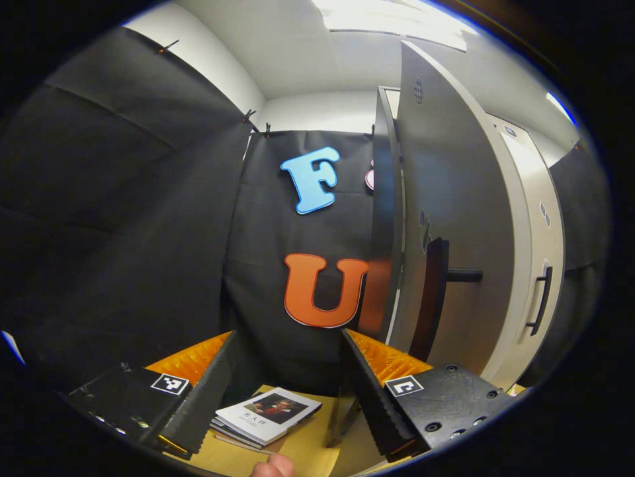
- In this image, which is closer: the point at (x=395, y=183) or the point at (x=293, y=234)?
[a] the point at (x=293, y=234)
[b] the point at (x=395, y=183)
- b
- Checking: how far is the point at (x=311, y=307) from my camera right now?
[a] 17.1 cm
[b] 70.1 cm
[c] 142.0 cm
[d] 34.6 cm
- b
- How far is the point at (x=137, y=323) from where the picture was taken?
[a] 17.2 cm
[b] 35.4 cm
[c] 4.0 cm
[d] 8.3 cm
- b
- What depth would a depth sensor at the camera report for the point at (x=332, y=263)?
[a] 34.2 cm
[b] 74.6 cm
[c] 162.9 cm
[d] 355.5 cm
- b
